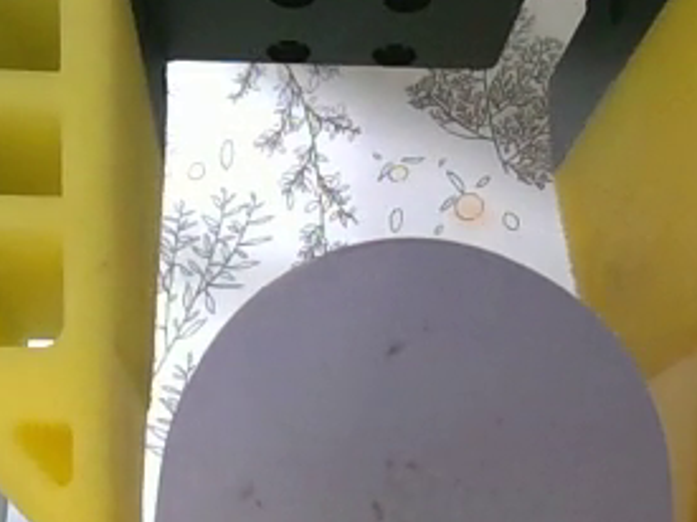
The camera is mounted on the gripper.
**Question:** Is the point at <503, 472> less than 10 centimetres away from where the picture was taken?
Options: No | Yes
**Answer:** Yes

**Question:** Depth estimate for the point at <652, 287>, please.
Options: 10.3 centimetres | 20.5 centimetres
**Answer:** 10.3 centimetres

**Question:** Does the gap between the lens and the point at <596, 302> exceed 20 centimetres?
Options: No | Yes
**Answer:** No

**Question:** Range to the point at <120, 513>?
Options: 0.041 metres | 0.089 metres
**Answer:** 0.089 metres

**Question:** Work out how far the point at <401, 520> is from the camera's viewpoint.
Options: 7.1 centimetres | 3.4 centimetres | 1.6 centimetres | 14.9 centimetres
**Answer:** 7.1 centimetres

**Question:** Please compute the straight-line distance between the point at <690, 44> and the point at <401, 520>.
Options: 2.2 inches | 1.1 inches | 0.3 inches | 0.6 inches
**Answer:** 2.2 inches

